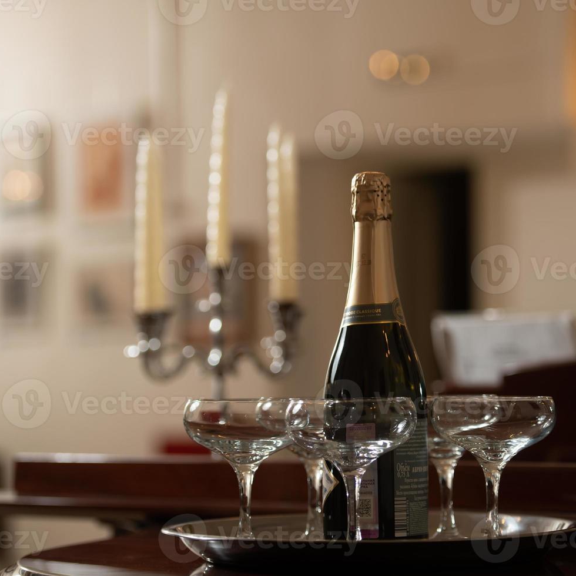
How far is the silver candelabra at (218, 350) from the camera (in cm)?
259.6
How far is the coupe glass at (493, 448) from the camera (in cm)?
189.9
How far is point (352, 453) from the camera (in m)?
1.844
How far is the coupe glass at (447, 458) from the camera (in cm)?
201.2
